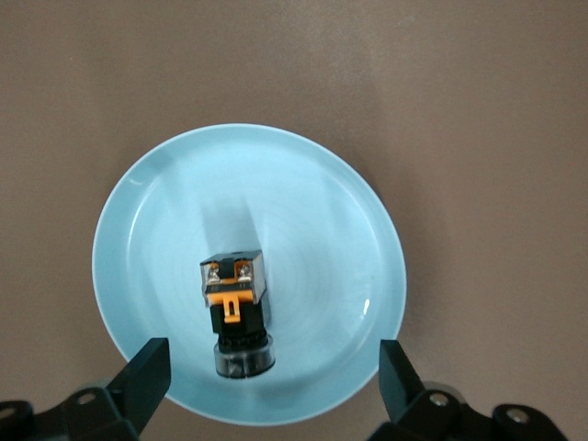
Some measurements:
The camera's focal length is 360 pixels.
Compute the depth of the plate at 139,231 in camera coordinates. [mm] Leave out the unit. 222
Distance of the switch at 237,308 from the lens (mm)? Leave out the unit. 192
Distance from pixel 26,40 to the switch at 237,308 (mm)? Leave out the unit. 201
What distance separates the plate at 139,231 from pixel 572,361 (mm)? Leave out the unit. 282
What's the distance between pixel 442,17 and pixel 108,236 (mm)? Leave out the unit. 225
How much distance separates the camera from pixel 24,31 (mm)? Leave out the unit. 208
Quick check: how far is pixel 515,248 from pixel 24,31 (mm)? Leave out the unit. 316
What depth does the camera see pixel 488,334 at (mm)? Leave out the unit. 221
